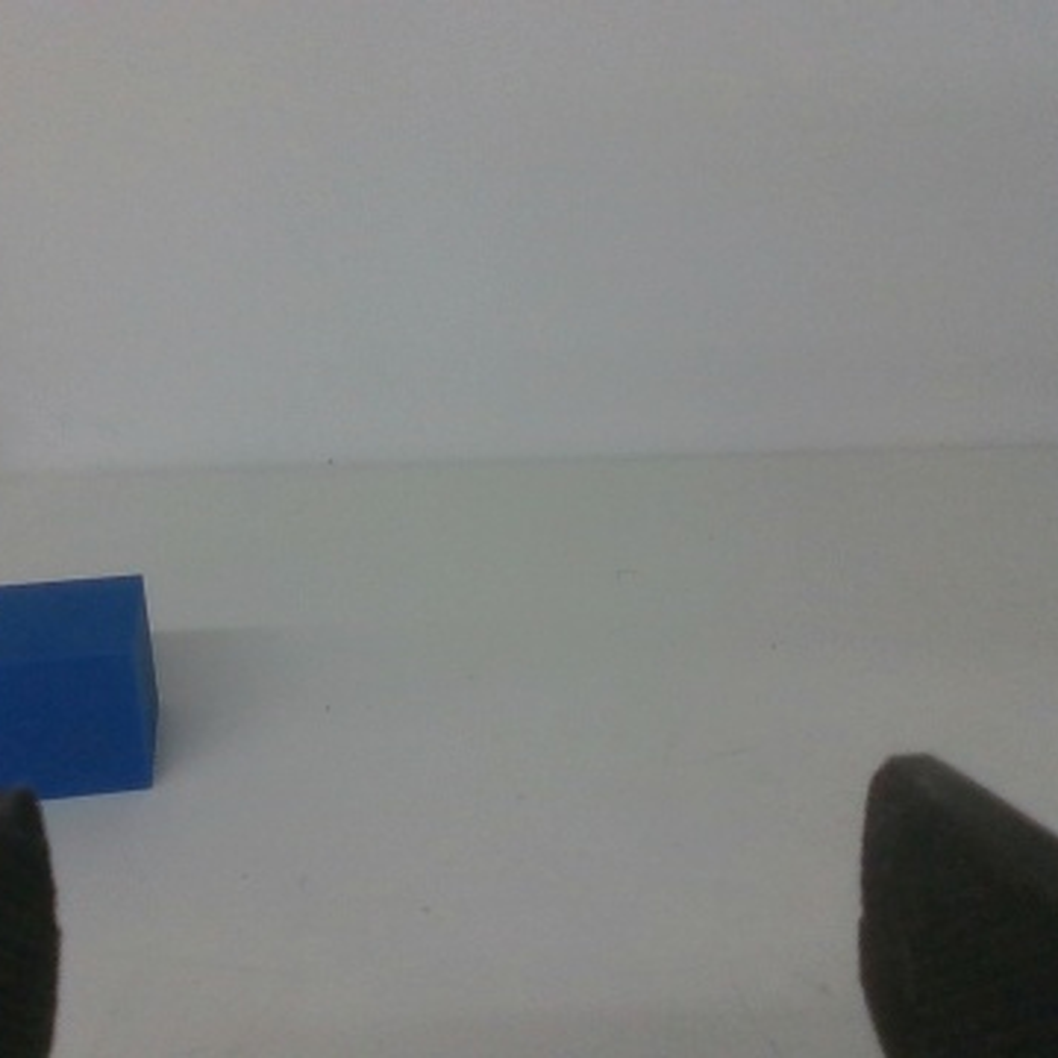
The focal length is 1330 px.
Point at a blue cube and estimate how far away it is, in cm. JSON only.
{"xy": [57, 656], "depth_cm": 39.7}
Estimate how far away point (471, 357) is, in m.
0.634
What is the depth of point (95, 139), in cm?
58.9
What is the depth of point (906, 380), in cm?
63.8
